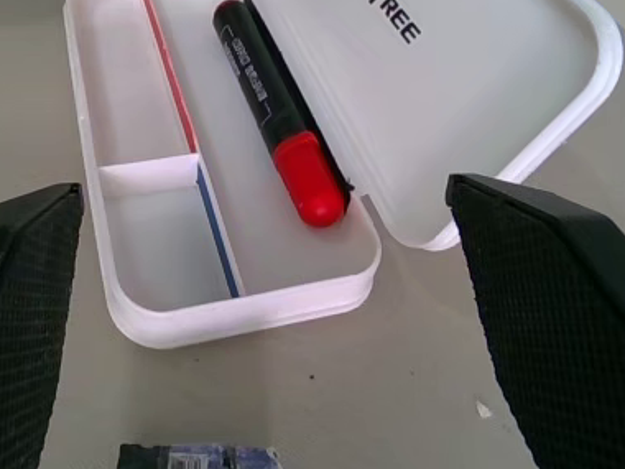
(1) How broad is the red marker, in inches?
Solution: 0.6 in wide.
